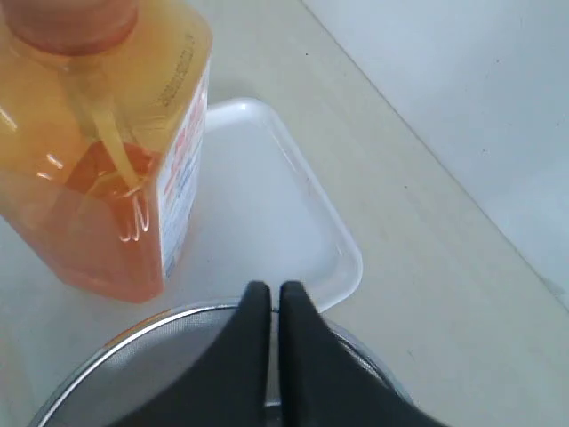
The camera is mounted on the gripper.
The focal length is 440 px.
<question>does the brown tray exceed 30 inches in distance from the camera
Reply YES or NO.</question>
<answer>I can't answer that: there isn't a brown tray in the photo.</answer>
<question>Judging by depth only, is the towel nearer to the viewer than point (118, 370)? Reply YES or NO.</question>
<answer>The camera can't see the towel from here.</answer>
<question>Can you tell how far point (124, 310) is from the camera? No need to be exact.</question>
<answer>The camera is 12 inches from point (124, 310).</answer>
